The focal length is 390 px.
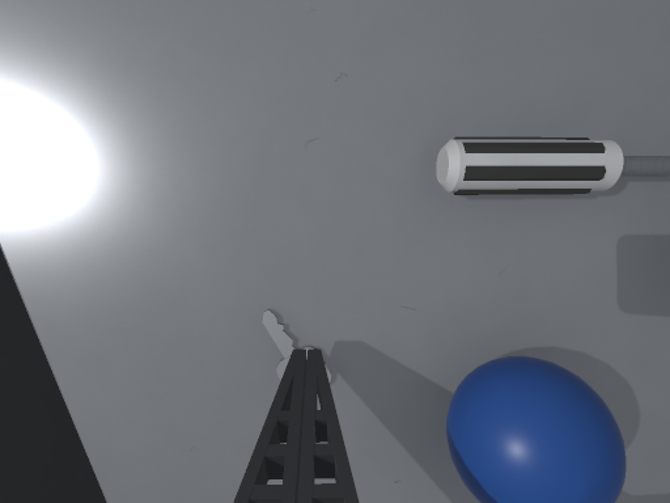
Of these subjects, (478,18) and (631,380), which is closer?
(478,18)

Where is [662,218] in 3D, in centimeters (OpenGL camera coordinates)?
(14.0, 1.4, -16.5)

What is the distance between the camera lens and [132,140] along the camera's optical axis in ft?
0.476

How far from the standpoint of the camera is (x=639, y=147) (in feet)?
0.529

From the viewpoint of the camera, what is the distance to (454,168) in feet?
0.450

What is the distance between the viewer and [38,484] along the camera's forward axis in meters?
0.412

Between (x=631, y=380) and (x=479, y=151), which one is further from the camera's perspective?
(x=631, y=380)

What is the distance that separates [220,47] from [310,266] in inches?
3.49

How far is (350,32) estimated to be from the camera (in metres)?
0.147

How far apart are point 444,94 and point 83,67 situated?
135mm

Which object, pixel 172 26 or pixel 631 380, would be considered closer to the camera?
pixel 172 26

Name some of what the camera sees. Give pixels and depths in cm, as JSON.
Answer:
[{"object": "ball", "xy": [534, 435], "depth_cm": 11.6}, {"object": "screwdriver", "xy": [538, 165], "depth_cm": 13.8}]

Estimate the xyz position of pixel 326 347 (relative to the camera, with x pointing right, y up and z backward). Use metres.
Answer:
(-0.004, -0.040, -0.160)

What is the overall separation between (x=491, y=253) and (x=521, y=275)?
0.017 meters

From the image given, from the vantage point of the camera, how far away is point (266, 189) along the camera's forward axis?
15.1 cm

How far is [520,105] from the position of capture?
15.5cm

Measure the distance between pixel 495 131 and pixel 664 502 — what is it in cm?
18.9

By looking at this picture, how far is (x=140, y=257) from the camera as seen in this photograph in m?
0.150
